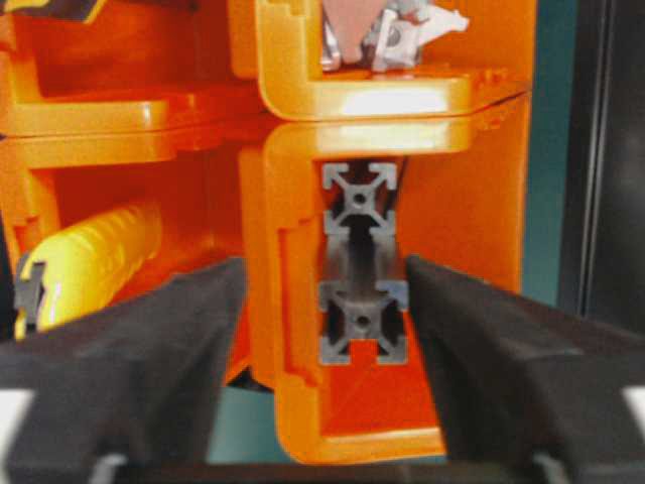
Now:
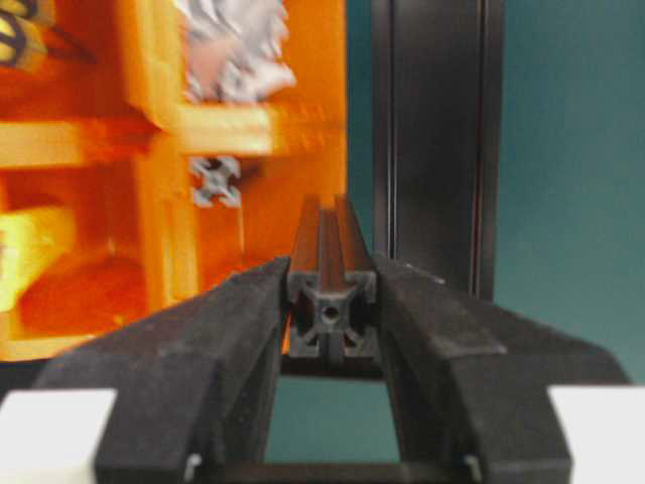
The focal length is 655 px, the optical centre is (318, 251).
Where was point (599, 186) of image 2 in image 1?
out of view
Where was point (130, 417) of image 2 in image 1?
on the gripper
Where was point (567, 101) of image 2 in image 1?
out of view
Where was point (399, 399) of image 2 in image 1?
on the gripper
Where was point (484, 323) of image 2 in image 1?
on the gripper
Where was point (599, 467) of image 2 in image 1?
on the gripper
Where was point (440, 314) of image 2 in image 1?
on the gripper
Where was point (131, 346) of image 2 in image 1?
on the gripper
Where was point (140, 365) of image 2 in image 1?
on the gripper
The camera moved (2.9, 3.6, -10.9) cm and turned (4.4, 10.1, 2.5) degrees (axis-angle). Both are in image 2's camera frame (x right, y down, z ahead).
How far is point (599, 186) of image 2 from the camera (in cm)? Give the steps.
In image 1: out of view, so can't triangulate
Estimated depth ≈ 39.6 cm
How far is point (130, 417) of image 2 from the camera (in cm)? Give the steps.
In image 1: it moves with the camera, so can't triangulate
Estimated depth ≈ 7.6 cm
